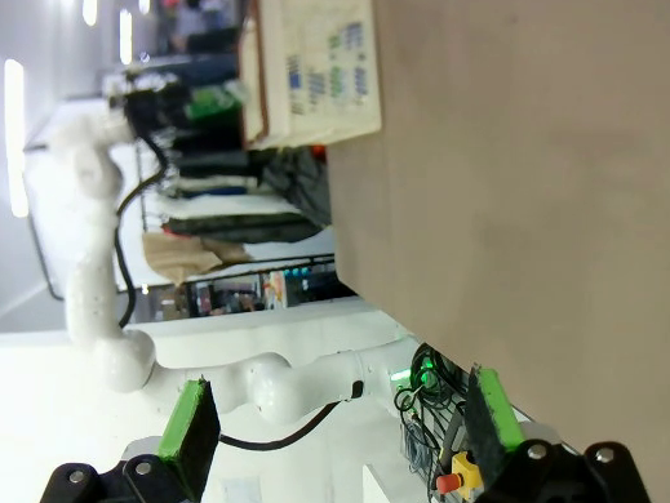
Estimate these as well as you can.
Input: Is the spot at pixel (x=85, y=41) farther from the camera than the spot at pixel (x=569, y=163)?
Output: yes
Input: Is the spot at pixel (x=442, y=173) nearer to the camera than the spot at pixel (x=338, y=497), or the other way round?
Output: spot at pixel (x=442, y=173)
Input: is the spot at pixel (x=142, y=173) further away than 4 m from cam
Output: no
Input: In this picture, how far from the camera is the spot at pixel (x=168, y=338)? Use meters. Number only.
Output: 1.79
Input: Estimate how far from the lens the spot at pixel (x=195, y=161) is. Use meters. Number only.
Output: 1.81
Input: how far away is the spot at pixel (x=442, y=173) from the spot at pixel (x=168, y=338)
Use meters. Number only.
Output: 1.50
